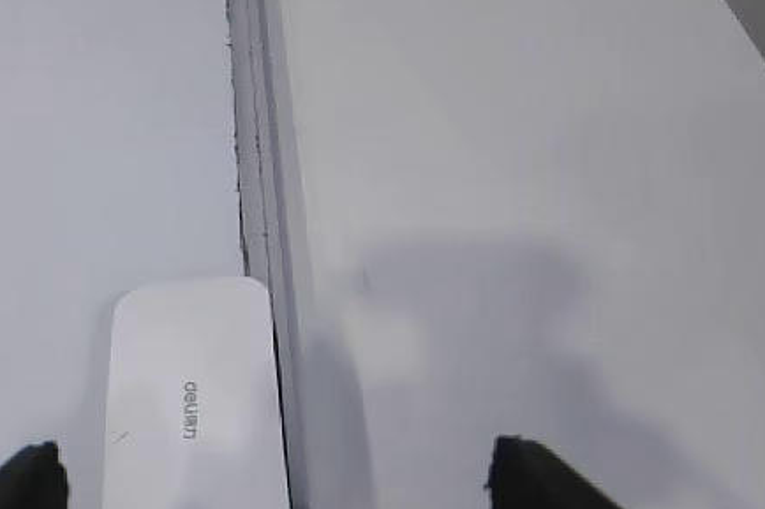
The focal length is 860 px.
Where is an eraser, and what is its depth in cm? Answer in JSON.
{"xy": [200, 446], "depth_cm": 29.1}
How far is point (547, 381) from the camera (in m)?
0.349
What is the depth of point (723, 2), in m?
0.485
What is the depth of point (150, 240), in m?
0.395
